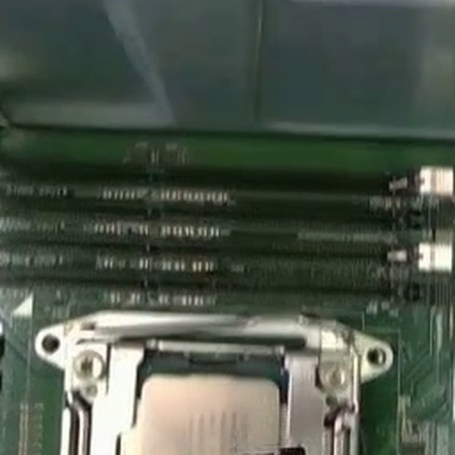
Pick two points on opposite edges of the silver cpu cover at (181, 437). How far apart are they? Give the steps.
Real span ≈ 8.3 cm
Opposite edges: (61, 435), (358, 441)
Span in the image = √((358 - 61)² + (441 - 435)²) = 297 px
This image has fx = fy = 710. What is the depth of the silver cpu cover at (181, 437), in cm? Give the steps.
Depth = focal length · real span / span in the image = 710 · 8.3 / 297 = 19.8 cm
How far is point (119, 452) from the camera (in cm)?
19.6
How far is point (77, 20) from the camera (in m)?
0.13
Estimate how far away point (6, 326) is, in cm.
20.5
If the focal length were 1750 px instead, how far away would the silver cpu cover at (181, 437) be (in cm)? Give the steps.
Depth = focal length · real span / span in the image = 1750 · 8.3 / 297 = 48.9 cm
